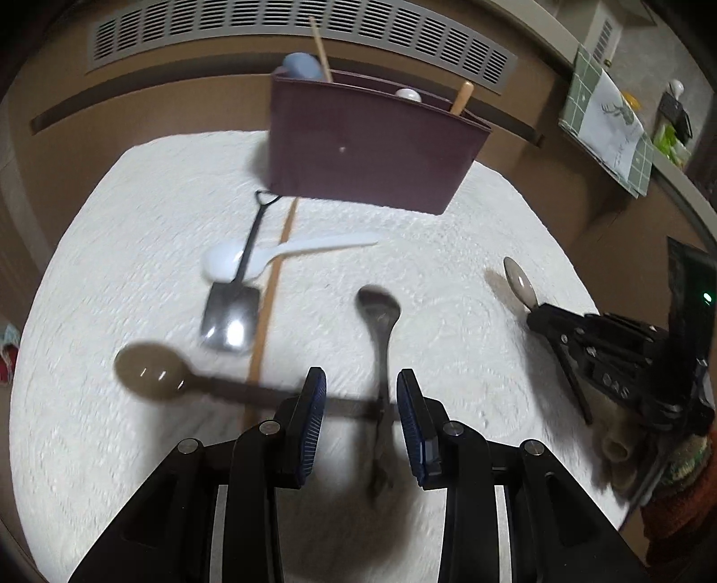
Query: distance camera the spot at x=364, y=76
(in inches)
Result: About 7.8 inches from the camera.
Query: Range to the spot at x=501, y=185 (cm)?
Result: The depth is 37.1 centimeters.
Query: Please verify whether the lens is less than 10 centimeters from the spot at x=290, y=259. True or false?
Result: False.
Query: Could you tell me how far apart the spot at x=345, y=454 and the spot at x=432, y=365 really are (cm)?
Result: Just about 7.4 centimeters.
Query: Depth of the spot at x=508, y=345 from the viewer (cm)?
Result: Looks like 18.3 centimeters.
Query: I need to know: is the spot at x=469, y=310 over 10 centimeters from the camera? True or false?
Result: True.
